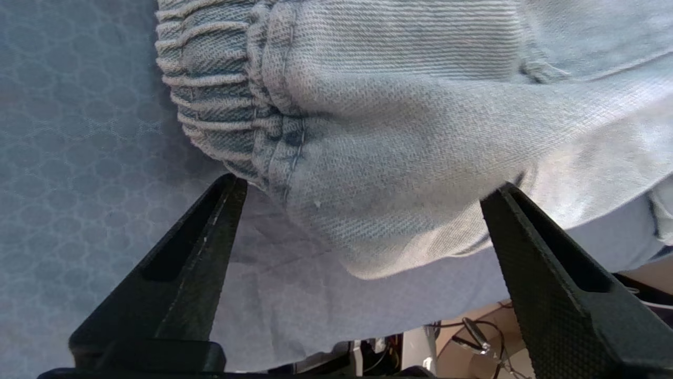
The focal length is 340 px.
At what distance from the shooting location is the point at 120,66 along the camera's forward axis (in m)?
0.104

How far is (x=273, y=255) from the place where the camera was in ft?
0.489

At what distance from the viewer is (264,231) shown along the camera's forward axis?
14.3cm

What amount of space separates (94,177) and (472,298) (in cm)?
25.2

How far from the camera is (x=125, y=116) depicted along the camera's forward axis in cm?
10.8

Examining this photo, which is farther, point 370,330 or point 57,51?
point 370,330

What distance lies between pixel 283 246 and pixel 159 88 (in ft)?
0.252

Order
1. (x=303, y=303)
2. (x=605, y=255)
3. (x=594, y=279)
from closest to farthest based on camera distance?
(x=594, y=279) → (x=303, y=303) → (x=605, y=255)

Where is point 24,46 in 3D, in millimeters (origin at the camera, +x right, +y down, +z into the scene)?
(-86, -40, 94)

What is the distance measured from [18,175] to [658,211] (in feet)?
1.481

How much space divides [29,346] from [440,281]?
0.207 meters

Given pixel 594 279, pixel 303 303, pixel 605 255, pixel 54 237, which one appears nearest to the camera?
pixel 594 279

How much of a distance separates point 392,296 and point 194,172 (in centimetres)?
13.9

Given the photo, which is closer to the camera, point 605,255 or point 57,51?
point 57,51

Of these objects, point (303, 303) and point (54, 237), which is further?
point (303, 303)

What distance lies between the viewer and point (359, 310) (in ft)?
0.645

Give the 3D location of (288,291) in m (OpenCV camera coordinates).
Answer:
(-0.023, 0.046, 0.161)

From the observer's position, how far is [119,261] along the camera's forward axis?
0.119 m

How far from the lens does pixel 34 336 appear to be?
0.381 ft

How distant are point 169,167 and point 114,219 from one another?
0.081 ft

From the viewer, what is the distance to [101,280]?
0.119m

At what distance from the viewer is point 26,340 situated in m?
0.116

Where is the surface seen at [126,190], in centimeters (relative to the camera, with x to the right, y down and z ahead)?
(-7.0, -0.1, 11.4)
